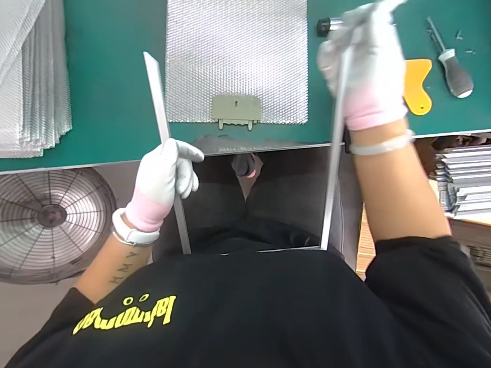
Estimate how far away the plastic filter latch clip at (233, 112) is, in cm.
44.7
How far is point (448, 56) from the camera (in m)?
0.432
